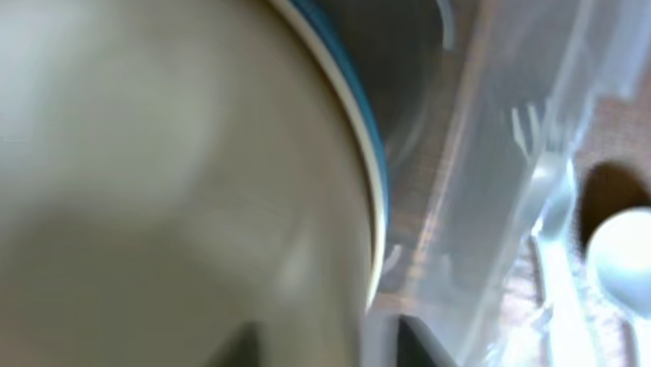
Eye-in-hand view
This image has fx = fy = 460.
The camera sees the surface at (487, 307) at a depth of 21.7 cm.
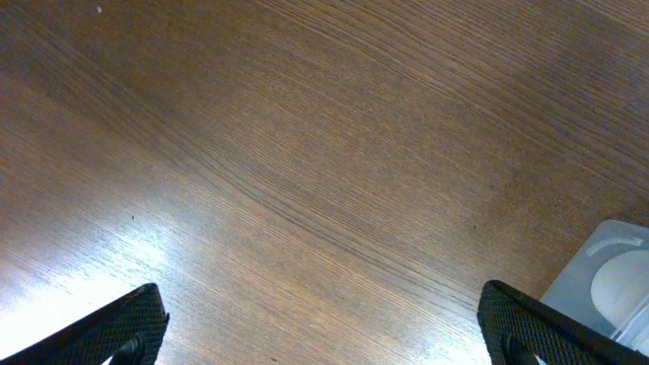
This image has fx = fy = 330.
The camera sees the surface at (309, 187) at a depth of 30.8 cm.
